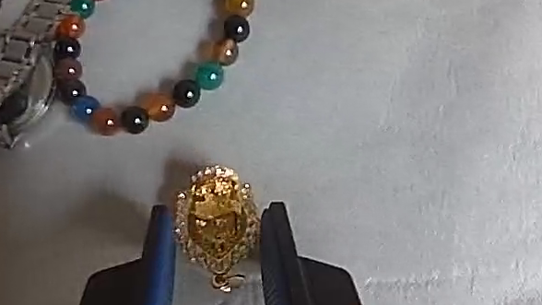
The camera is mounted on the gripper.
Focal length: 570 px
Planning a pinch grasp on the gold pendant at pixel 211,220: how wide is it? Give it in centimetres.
About 2.2 centimetres, judging by the image.
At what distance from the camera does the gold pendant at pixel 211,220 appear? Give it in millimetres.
About 131 millimetres.
